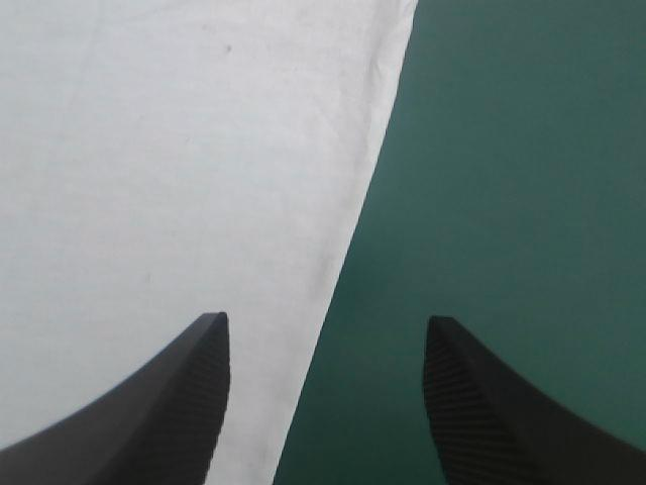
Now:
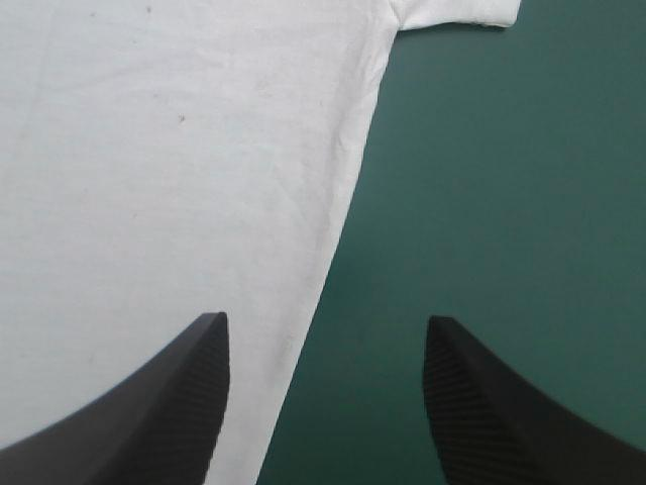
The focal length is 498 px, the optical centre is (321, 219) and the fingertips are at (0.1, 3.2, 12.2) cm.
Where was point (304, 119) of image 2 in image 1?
[341, 46]
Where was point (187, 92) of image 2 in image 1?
[234, 22]
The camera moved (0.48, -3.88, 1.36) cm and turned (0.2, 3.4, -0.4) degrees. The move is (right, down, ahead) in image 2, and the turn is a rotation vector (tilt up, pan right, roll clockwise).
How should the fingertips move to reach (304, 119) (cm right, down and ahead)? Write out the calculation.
Same point in image 1: (341, 46)
Lens distortion: small
Without the rotation = (341, 46) rotated by (-0.2, -3.4, 0.4) degrees = (313, 48)
Disparity in y = 48 − 119 = -71 px
Pixels from centre = 48 − 219 = -171 px
Depth = (focal length × move down − pixels from centre × move ahead) ÷ disparity = (498 × (-3.88) − (-171) × 1.36) ÷ (-71) = (-1932.24 − (-232.56)) ÷ (-71) = -1699.68 ÷ (-71) = 23.9 cm
Right of the camera = (x − centre x) × depth ÷ focal length = (304 − 321) × 23.9 ÷ 498 = -0.8 cm
Down from the camera = (y − centre y) × depth ÷ focal length = (119 − 219) × 23.9 ÷ 498 = -4.8 cm
Offset = (right, down, depth) − fingertips = (-0.8, -4.8, 23.9) − (0.1, 3.2, 12.2) = (-0.9, -8.0, 11.7) cm
Between the fingers? no
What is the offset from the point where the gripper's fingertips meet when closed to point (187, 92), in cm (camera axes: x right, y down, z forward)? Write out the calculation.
Same point in image 1: (234, 22)
Lens distortion: small
Without the rotation = (234, 22) rotated by (-0.2, -3.4, 0.4) degrees = (205, 21)
Disparity in y = 21 − 92 = -71 px
Pixels from centre = 21 − 219 = -198 px
Depth = (focal length × move down − pixels from centre × move ahead) ÷ disparity = (498 × (-3.88) − (-198) × 1.36) ÷ (-71) = (-1932.24 − (-269.28)) ÷ (-71) = -1662.96 ÷ (-71) = 23.4 cm
Right of the camera = (x − centre x) × depth ÷ focal length = (187 − 321) × 23.4 ÷ 498 = -6.3 cm
Down from the camera = (y − centre y) × depth ÷ focal length = (92 − 219) × 23.4 ÷ 498 = -6.0 cm
Offset = (right, down, depth) − fingertips = (-6.3, -6.0, 23.4) − (0.1, 3.2, 12.2) = (-6.4, -9.2, 11.2) cm
Between the fingers? no
